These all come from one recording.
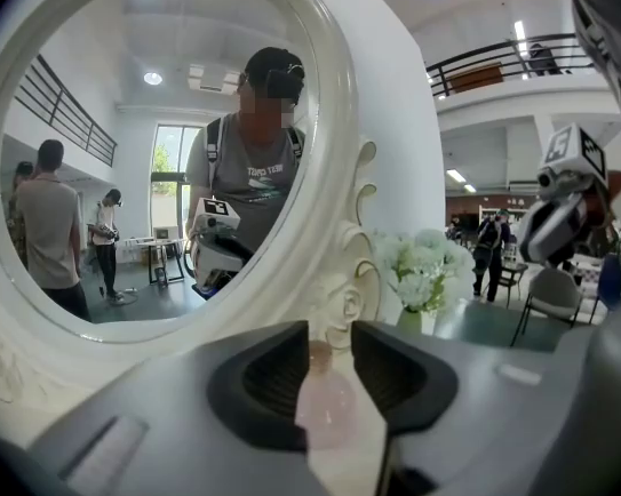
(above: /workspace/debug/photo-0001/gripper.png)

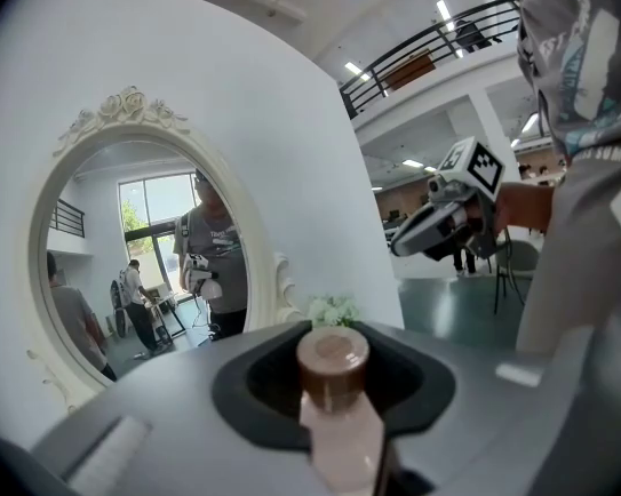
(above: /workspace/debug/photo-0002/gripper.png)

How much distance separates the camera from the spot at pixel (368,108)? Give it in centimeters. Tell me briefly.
Close to 212.0 cm.
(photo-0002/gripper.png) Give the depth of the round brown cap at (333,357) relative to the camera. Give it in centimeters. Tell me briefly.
Estimated at 7.8 cm.
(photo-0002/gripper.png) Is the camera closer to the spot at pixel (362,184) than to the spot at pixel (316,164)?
No.
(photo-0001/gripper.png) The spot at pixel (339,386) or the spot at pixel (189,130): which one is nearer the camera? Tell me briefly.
The spot at pixel (339,386), by the look of it.
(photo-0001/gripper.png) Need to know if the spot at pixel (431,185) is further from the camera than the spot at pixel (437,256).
Yes.
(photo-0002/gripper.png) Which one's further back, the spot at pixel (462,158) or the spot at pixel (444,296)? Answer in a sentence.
It would be the spot at pixel (444,296).
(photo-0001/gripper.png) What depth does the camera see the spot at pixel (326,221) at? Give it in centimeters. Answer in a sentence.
It's about 19.0 cm away.
